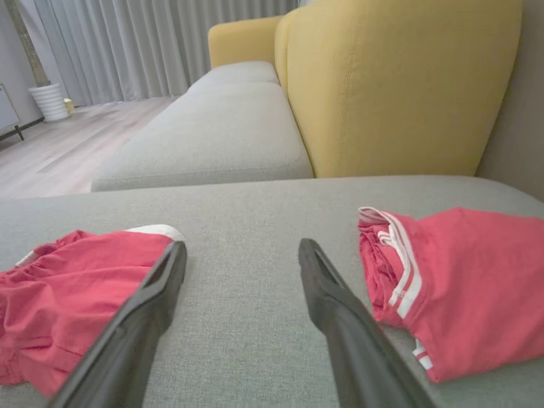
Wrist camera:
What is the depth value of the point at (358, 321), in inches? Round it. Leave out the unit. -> 3
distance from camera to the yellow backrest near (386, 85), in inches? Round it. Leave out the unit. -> 20
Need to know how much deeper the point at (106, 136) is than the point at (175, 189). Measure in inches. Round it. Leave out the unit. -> 68
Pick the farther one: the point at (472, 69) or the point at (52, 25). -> point at (52, 25)
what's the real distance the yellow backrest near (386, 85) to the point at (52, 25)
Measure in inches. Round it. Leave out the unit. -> 167
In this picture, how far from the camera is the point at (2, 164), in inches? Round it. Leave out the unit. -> 71
